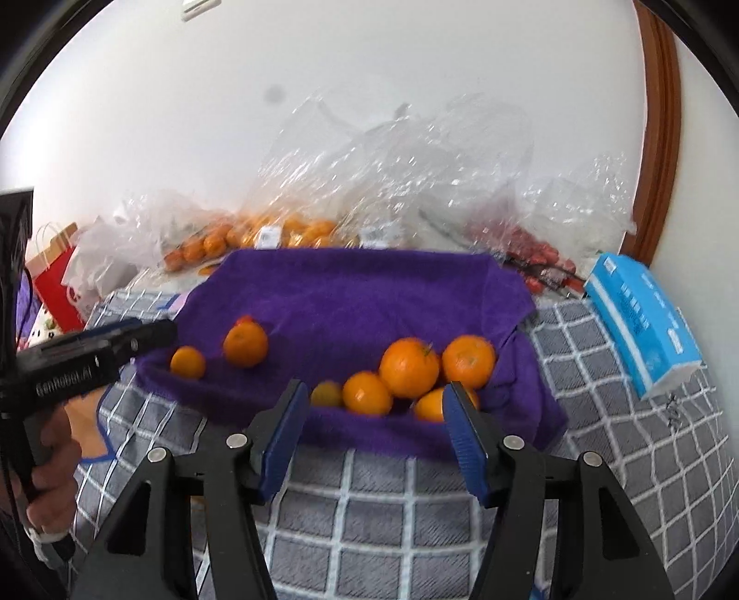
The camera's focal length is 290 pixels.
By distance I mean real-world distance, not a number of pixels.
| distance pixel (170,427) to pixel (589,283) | 0.46 meters |
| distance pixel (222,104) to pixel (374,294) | 0.43 meters |
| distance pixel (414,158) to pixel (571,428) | 0.31 meters |
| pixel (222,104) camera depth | 0.33 meters |
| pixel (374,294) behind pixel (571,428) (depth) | 0.13 meters |
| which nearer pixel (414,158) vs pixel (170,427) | Pixel (170,427) |
